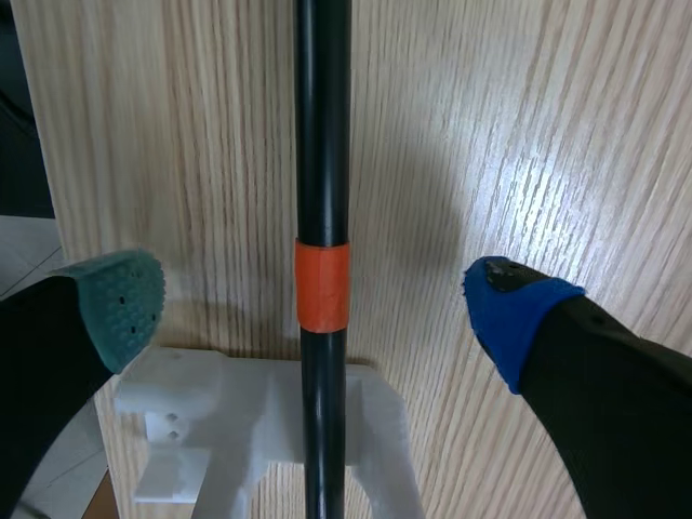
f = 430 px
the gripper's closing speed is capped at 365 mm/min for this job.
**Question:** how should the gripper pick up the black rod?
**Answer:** close both fingers evenly around the rod and grip it gently but firmly before lifting.

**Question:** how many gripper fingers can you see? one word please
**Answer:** two

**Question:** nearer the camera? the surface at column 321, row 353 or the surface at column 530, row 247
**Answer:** The surface at column 321, row 353.

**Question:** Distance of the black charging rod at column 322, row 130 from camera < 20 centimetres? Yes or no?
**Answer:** Yes.

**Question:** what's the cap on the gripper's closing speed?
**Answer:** 365 mm/min

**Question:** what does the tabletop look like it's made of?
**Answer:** wood or wood-look laminate

